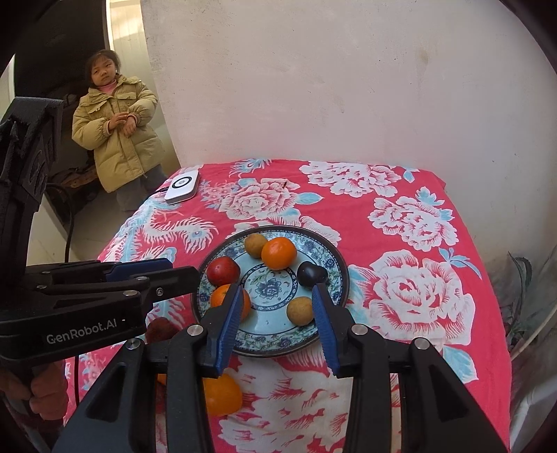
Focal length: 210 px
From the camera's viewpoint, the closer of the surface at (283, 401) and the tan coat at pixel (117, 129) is the surface at (283, 401).
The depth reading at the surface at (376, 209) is 269 millimetres.
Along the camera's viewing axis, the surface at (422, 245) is 211 millimetres out.
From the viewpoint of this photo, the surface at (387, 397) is 44 millimetres away.
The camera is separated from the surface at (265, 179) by 356 millimetres.
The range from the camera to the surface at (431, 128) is 277 millimetres.
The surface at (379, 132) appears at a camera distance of 317 millimetres.
